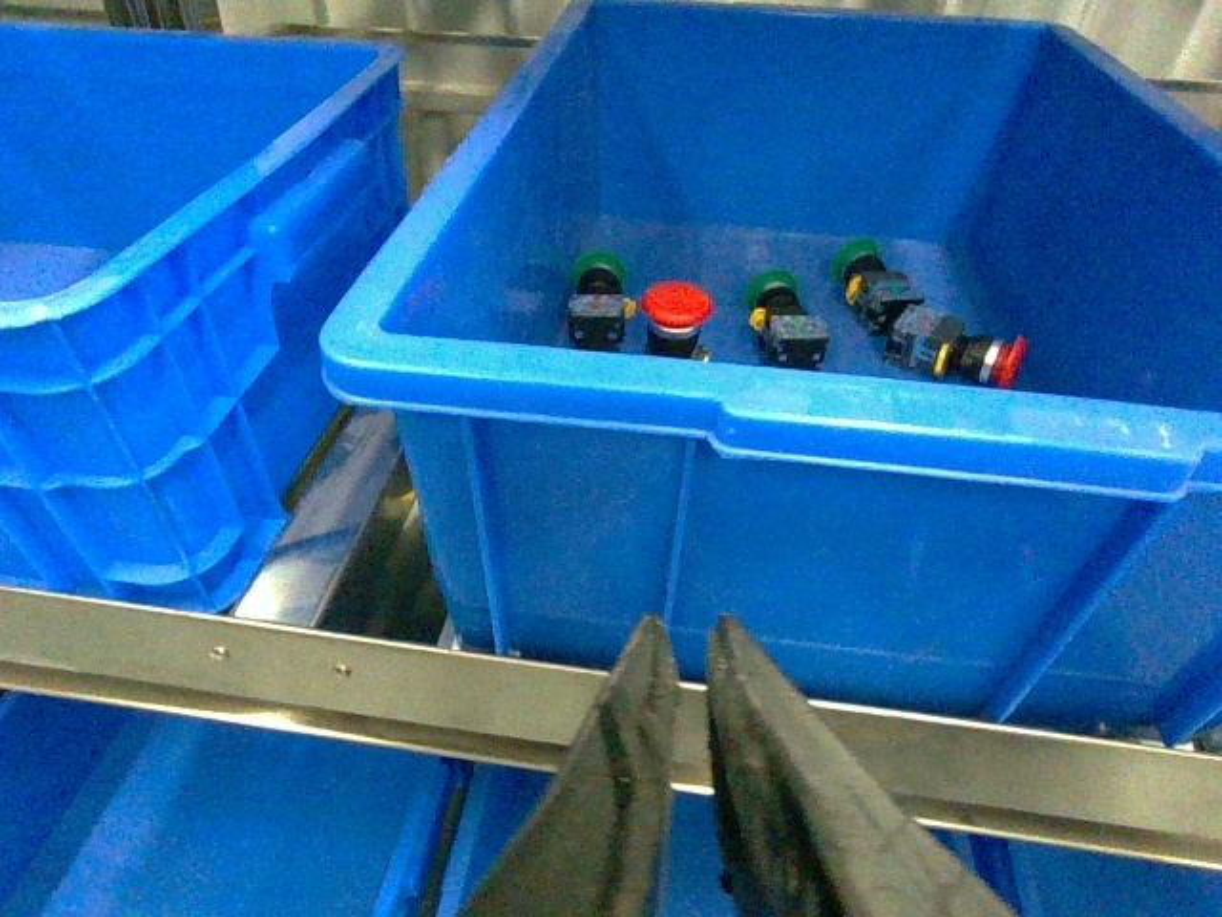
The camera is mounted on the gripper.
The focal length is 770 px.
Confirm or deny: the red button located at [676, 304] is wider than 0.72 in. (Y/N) Y.
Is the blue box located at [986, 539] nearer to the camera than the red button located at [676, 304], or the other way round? The blue box.
